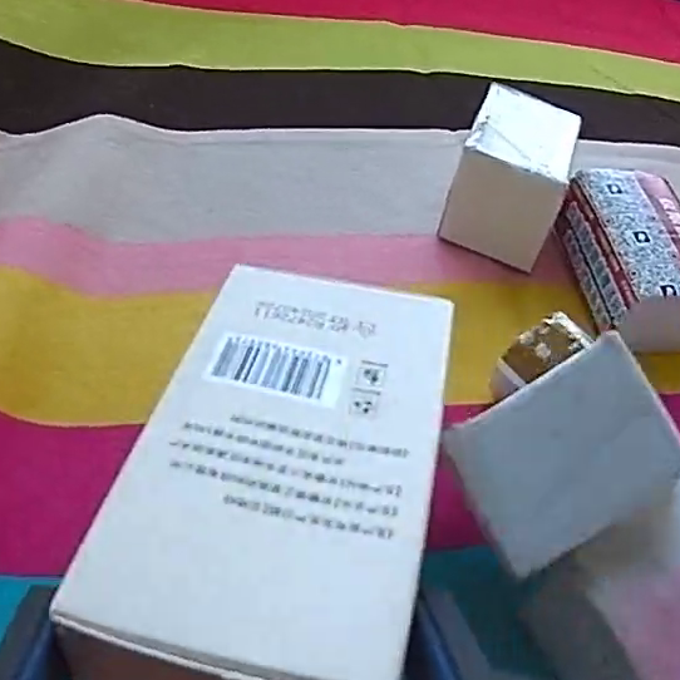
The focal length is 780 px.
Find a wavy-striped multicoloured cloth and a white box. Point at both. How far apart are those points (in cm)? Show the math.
Wavy-striped multicoloured cloth: pixel (100, 3), depth ≈ 29.6 cm
White box: pixel (240, 586), depth ≈ 10.6 cm
Difference in the image plane ≈ 20.9 cm
Depth difference = 29.6 - 10.6 = 19.0 cm
Total distance = sqrt(difference in the image plane^2 + depth difference^2) = sqrt(20.9^2 + 19.0^2) = 28.2 cm
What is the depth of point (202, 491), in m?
0.117
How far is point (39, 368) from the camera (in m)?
0.203
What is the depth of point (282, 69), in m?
0.296
